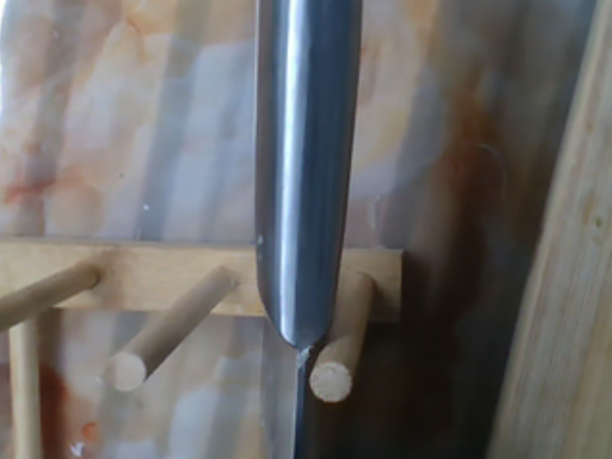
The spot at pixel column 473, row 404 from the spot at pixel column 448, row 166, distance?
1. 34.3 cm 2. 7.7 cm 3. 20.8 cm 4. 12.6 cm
2.

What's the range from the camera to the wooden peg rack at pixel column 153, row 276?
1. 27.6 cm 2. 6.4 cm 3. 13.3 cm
1.

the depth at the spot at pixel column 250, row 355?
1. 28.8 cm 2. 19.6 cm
1.

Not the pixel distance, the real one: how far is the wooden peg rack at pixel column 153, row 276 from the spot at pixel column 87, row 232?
3.2 cm.

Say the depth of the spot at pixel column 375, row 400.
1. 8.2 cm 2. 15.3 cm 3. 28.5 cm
3.

